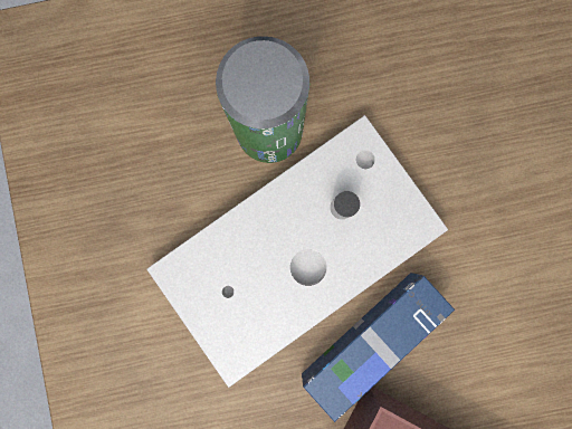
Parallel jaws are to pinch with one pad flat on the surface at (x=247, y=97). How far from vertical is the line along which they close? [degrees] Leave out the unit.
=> 0
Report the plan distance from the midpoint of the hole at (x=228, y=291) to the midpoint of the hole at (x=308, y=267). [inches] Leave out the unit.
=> 2.5
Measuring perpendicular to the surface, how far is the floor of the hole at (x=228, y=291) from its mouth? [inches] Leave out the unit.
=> 0.7
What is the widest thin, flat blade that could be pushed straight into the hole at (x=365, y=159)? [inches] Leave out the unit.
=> 0.6
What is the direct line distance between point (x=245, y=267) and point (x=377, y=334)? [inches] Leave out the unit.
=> 4.2
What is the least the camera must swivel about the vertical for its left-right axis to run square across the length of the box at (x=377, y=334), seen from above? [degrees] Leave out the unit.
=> 48
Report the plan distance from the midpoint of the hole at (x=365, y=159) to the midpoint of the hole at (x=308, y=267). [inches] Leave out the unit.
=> 3.6
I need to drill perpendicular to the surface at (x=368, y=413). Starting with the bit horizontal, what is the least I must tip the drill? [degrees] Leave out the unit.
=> 0
